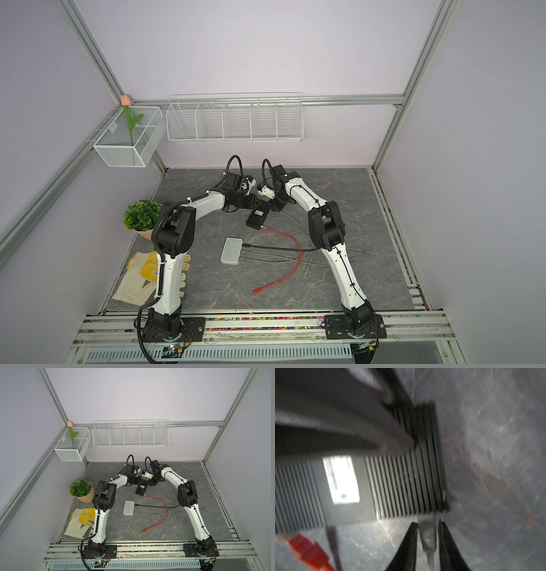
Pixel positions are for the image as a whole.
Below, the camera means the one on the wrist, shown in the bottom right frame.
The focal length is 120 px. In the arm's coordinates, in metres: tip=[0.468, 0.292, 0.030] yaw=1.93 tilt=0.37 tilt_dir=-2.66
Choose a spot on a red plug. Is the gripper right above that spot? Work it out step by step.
Red plug: at (308, 550)
Spot straight below the gripper: (426, 528)
Error right in the image ~ -0.100 m
Error up in the image ~ -0.021 m
Image right, in the arm's axes = (cos(yaw), sin(yaw)) = (cos(1.93), sin(1.93)) = (-0.352, 0.936)
Image up, in the arm's axes = (-sin(yaw), cos(yaw)) = (-0.936, -0.352)
Move = error right * image right + error up * image up = -0.100 * (-0.352, 0.936) + (-0.021) * (-0.936, -0.352) = (0.055, -0.086) m
Target = tip + move = (0.468, 0.292) + (0.055, -0.086) = (0.523, 0.206) m
Distance to move = sqrt(0.055**2 + (-0.086)**2) = 0.102 m
Lined up (within 0.02 m)? 0.102 >= 0.02, so no
